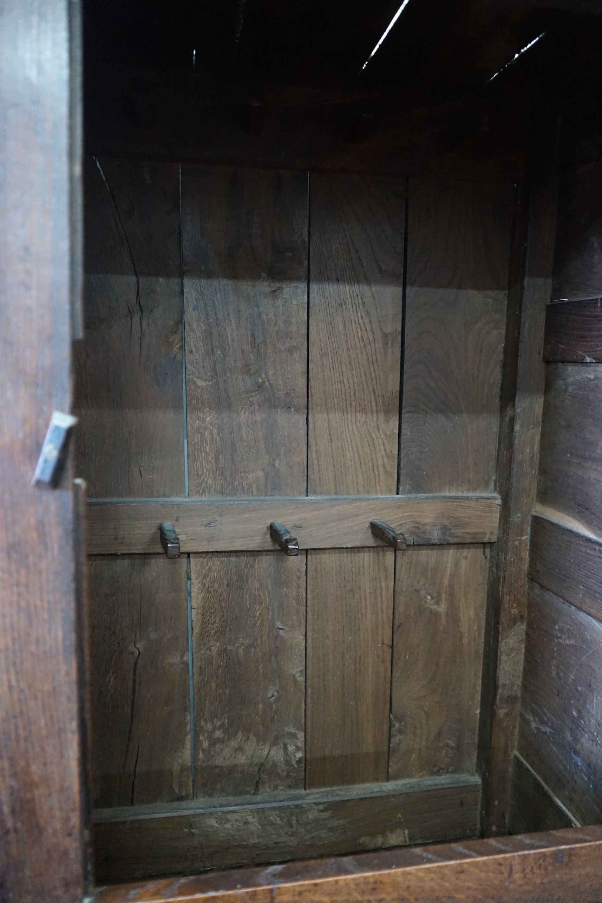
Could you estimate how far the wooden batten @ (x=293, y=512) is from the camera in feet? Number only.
4.7
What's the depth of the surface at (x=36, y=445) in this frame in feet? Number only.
2.8
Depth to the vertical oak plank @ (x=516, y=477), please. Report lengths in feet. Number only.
4.8
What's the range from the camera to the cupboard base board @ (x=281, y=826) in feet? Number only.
4.9
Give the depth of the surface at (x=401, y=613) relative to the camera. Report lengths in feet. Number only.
4.9
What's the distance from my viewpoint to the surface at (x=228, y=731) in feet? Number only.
4.8
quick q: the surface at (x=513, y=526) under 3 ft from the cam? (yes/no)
no
